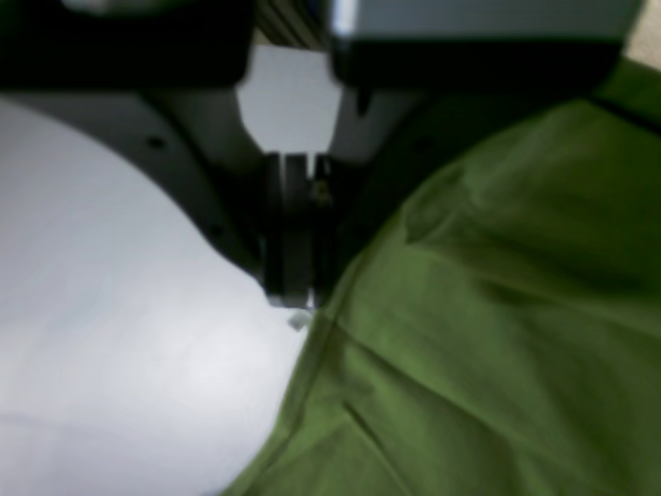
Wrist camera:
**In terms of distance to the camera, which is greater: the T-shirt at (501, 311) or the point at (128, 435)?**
point at (128, 435)

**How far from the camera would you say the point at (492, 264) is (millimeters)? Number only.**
143

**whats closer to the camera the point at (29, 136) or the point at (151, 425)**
point at (151, 425)

